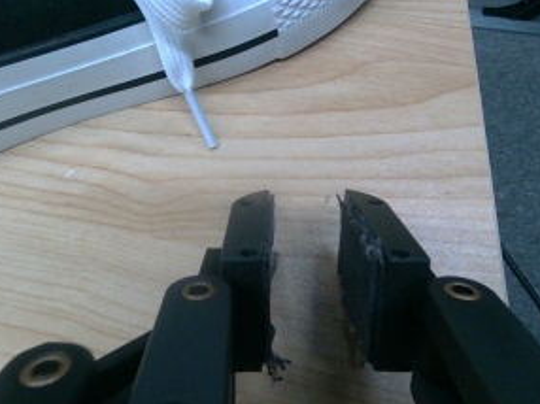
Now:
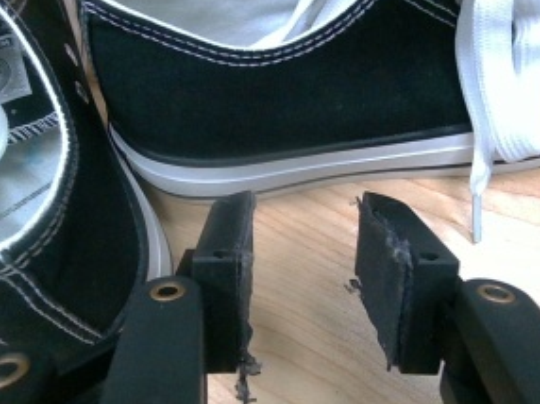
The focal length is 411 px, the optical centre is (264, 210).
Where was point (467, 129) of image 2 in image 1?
[140, 17]
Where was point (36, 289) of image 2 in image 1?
out of view
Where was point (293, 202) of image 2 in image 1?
out of view
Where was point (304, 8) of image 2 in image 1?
out of view
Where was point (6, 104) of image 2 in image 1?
out of view
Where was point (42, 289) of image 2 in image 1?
out of view
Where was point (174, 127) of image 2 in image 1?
out of view
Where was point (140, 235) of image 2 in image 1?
out of view
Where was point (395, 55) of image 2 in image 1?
out of view
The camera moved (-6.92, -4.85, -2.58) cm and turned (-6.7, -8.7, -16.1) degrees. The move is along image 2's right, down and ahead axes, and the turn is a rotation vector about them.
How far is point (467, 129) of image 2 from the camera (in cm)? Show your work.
Match in image 1: (140, 17)
Lens distortion: small
Without the rotation = (140, 17) rotated by (6.7, 8.7, 16.1) degrees = (266, -59)
Disparity in x = 266 - 467 = -201 px
Pixels from centre = 266 - 264 = 2 px
Depth = (focal length * move right - pixels from centre * move ahead) / disparity = (411 * (-6.92) - 2 * (-2.58)) / (-201) = (-2844.12 - (-5.16)) / (-201) = -2838.96 / (-201) = 14.1 cm
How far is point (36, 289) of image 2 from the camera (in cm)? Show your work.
Match in image 1: out of view, so can't triangulate
Depth ~ 8.5 cm
